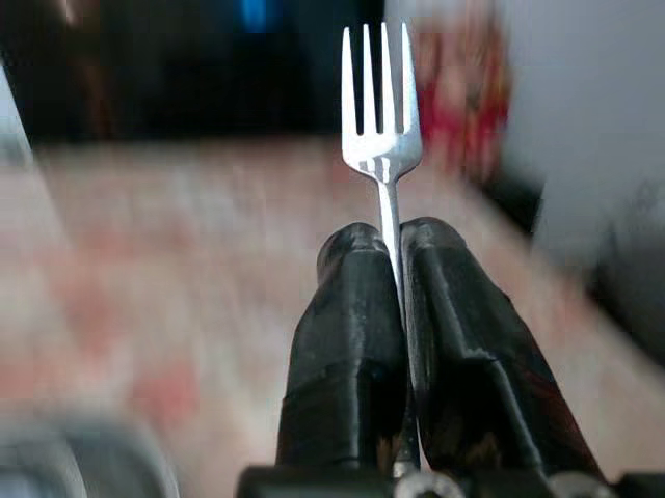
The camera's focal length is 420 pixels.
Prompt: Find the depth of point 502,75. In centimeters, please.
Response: 113.4 cm.

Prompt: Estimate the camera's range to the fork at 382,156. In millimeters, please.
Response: 113 mm.

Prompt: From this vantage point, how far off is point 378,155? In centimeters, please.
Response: 11.3 cm.

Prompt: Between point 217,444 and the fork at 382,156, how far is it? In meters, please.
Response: 0.208 m.

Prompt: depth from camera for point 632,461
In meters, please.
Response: 0.233 m.

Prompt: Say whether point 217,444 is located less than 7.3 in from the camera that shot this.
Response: No.

